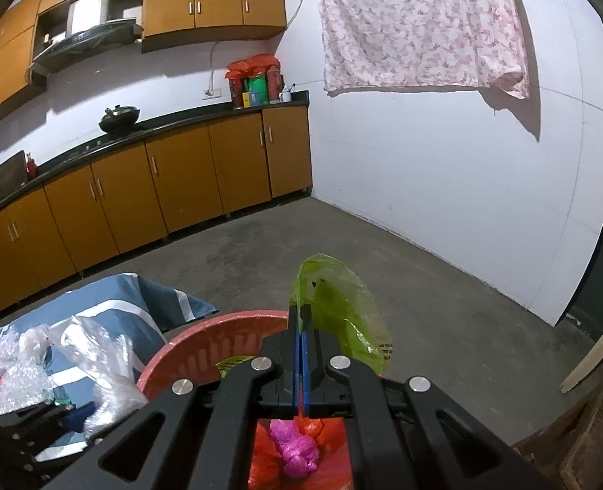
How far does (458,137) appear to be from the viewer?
0.890 m

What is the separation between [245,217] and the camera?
181.9 centimetres

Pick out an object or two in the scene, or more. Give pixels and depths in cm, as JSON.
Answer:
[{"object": "pink wad", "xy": [294, 447], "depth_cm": 29.2}]

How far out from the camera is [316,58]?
4.587ft

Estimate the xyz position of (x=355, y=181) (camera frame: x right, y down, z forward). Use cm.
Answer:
(34.8, -41.2, 158.5)

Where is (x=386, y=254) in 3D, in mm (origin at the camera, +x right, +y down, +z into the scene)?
(451, 48, 1290)

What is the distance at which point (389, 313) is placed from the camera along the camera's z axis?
0.935 m

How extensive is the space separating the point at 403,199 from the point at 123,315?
4.430 ft

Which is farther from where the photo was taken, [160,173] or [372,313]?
[160,173]

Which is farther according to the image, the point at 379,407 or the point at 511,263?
the point at 511,263

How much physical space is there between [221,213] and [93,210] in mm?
903

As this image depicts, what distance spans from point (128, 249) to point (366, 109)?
1.720 metres

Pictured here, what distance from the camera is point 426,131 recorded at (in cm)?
102.0

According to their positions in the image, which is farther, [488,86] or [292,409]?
[488,86]

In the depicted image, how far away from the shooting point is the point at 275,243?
147.2 cm

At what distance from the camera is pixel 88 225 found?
3.862 feet

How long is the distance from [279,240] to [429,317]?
3.085 feet

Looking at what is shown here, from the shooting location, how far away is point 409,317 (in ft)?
2.956
